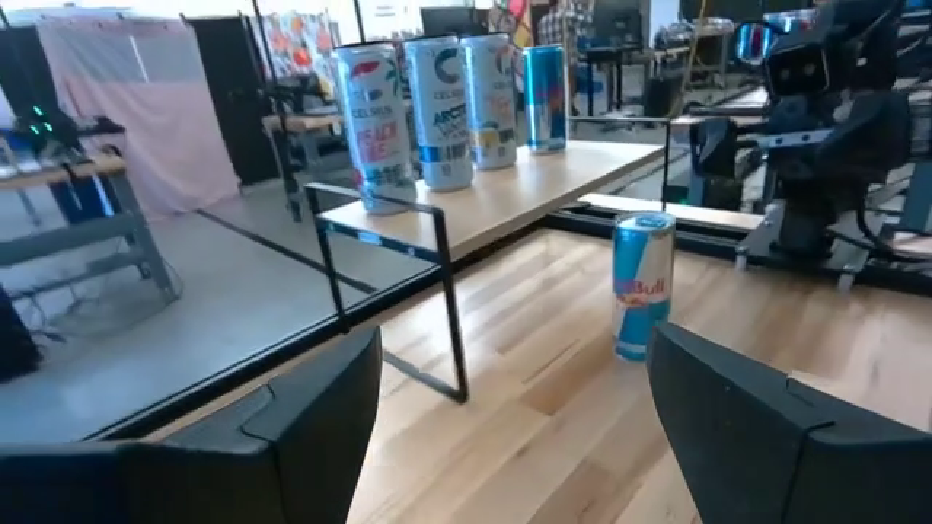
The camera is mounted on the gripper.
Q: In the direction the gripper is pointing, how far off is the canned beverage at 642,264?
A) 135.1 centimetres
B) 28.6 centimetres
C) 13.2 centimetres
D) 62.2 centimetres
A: B
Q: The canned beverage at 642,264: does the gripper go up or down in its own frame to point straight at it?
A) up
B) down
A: B
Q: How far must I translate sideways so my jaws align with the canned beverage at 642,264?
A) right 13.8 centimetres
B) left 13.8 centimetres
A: A
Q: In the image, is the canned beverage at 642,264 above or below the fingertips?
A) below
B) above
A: B
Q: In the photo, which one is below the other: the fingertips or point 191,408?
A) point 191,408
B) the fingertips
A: A
